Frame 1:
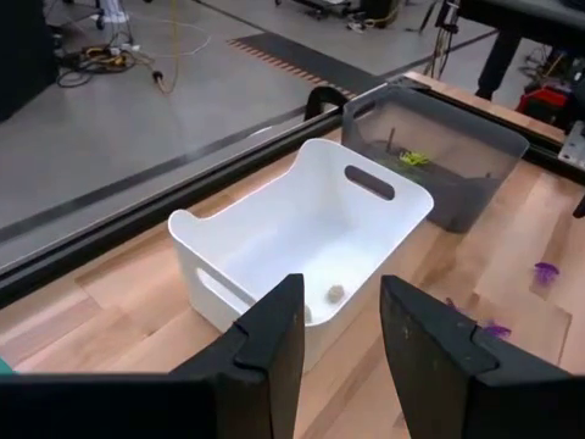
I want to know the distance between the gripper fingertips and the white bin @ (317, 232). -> 11.6 inches.
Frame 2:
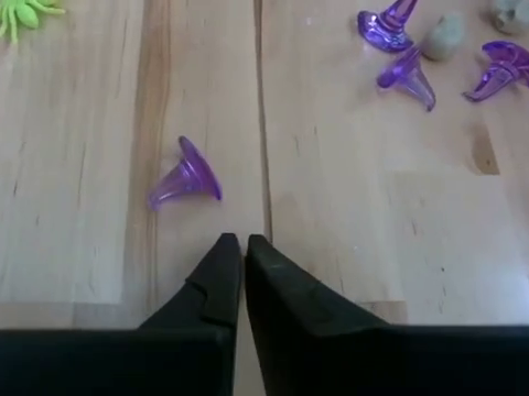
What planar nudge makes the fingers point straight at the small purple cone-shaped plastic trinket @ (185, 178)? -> Left 0.8 inches, up 0.8 inches.
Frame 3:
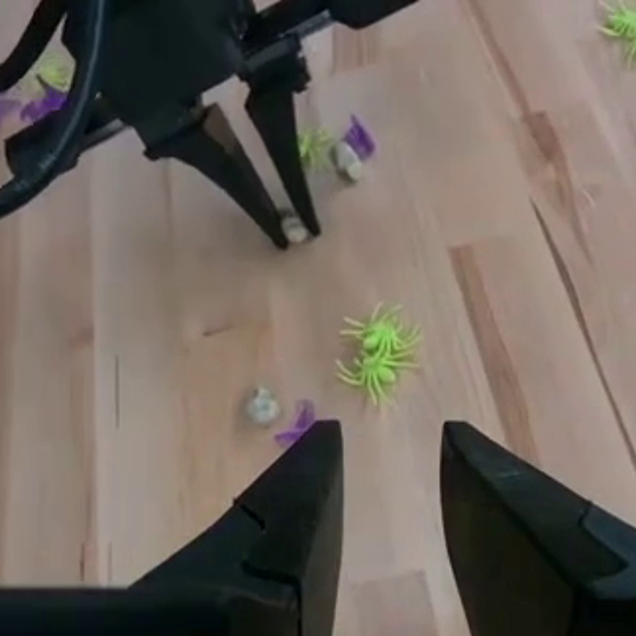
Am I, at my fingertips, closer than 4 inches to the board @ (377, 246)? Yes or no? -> No.
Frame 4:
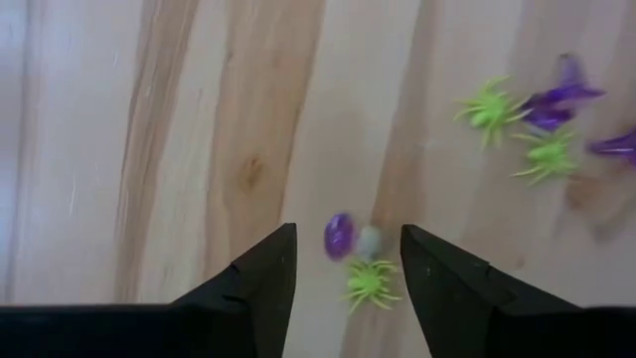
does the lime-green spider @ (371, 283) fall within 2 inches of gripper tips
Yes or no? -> No.
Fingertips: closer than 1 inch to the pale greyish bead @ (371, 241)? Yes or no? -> No.
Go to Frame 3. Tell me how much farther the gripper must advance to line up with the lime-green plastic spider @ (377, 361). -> 6.3 inches.
